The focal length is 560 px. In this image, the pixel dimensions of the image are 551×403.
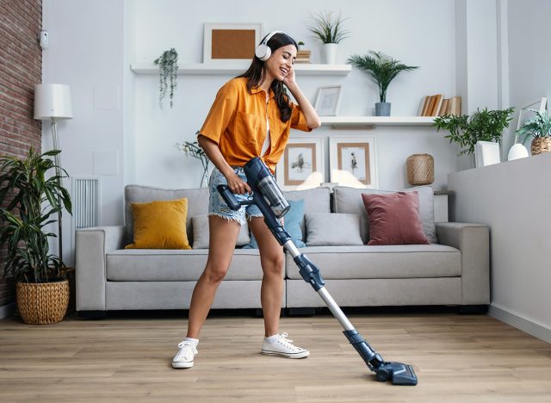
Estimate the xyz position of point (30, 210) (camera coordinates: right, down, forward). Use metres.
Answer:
(-1.49, 0.05, 3.42)

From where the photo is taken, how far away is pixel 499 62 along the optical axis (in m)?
4.41

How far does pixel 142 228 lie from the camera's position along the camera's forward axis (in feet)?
12.2

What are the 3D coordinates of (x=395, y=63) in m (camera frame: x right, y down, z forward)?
(0.98, -1.13, 4.60)

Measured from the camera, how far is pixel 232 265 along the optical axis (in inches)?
135

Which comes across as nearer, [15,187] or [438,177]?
[15,187]

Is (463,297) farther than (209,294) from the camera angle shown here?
Yes

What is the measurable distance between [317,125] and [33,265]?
6.65 ft

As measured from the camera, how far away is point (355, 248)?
11.8 feet

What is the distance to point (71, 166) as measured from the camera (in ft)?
13.8

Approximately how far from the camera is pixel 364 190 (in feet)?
13.7

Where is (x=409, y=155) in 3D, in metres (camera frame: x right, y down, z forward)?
(1.11, -0.38, 4.64)

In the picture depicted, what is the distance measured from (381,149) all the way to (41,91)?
8.60 ft

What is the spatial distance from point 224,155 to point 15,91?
2128mm

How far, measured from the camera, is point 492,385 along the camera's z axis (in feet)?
6.79

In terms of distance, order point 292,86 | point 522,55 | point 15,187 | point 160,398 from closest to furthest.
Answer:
point 160,398 → point 292,86 → point 15,187 → point 522,55

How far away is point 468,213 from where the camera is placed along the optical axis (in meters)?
3.97

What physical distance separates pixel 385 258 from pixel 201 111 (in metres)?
1.99

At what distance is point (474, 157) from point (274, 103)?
2.41m

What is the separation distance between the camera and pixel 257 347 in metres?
2.69

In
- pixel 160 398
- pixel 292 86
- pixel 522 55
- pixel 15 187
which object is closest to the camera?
pixel 160 398

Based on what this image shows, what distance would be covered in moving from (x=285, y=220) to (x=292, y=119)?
1338mm
